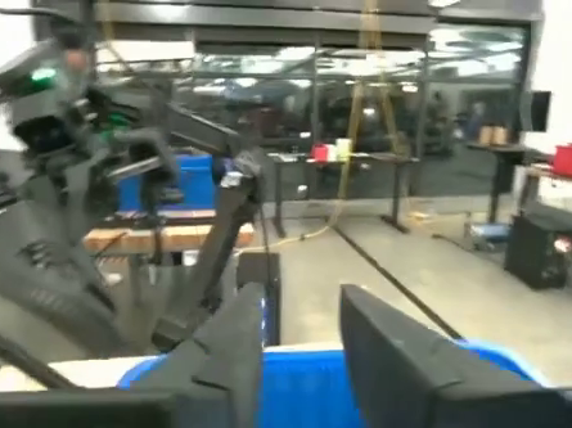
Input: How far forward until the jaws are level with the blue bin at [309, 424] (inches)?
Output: 11.0 inches
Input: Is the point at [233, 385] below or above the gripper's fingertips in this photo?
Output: below
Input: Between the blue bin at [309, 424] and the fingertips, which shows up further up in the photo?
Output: the fingertips
